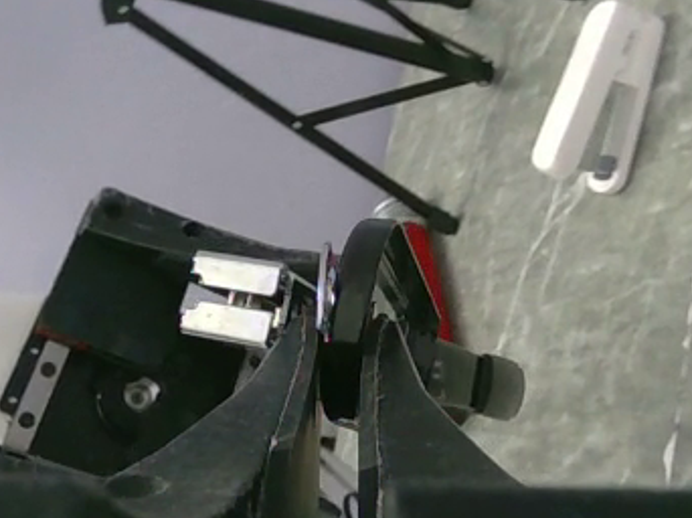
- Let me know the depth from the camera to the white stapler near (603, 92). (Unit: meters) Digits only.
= 0.437
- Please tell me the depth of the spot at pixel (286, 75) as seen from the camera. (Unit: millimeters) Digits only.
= 881
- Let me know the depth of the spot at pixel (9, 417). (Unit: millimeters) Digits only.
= 300
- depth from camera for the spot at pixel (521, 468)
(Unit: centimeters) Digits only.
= 50.8
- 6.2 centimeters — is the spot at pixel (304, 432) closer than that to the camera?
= no
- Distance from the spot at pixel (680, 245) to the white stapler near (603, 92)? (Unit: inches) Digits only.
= 3.8
